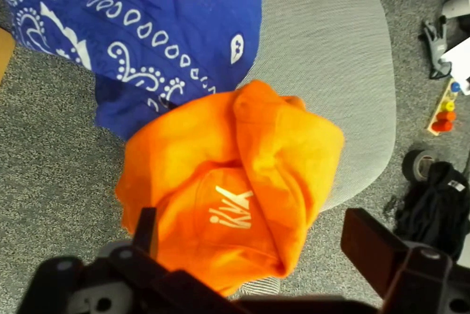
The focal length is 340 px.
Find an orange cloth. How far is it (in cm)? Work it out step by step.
Location: (232, 159)
Edges: (132, 136), (313, 220)
Apparent size = √((313 - 132)² + (220 - 136)²) = 200 px
Actual size ≈ 12.4 cm
Depth = focal length × actual size / apparent size = 340 × 12.4 / 200 = 21.1 cm
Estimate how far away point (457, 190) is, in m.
1.217
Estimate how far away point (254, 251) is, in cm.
20.0
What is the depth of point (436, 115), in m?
1.285
